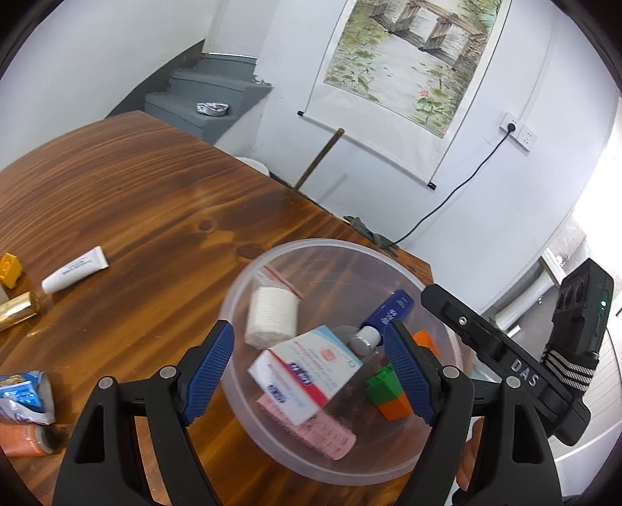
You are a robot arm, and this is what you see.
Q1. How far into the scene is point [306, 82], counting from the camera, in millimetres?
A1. 1002 mm, roughly.

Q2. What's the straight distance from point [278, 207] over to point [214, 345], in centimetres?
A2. Around 25.4 cm.

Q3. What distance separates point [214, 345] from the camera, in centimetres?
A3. Looks like 8.9 cm.

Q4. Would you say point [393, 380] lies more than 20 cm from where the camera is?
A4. no

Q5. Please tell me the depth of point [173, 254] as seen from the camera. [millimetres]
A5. The depth is 213 mm.

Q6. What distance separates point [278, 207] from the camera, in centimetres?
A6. The depth is 31.9 cm.

